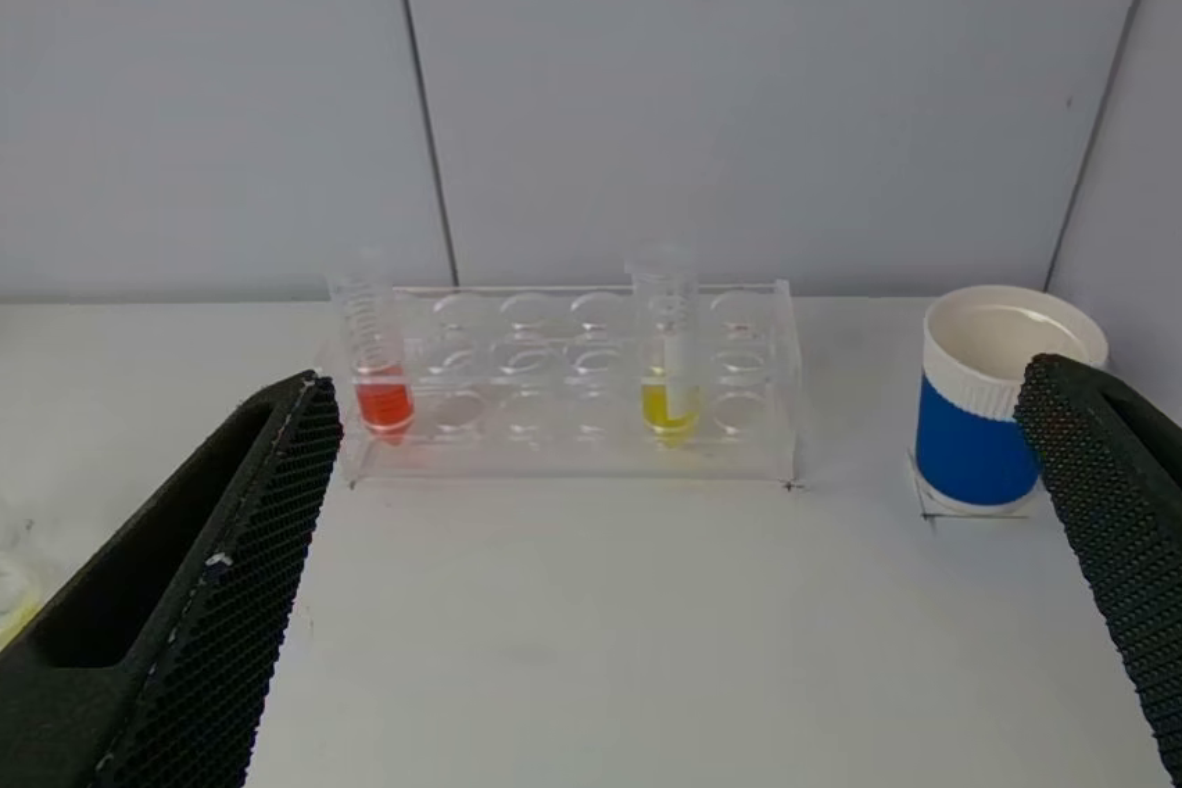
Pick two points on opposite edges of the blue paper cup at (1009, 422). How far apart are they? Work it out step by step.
Real size ≈ 10.7 cm
Edge pixels: (1003, 512), (1020, 288)
Size in the image = √((1020 - 1003)² + (512 - 288)²) = 225 px
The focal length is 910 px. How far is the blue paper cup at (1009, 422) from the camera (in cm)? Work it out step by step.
Depth = focal length · real size / size in the image = 910 · 10.7 / 225 = 43.3 cm
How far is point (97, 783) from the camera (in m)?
0.068
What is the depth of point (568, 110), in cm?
53.5
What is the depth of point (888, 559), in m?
0.424
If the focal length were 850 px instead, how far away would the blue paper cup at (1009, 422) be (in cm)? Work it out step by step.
Depth = focal length · real size / size in the image = 850 · 10.7 / 225 = 40.4 cm
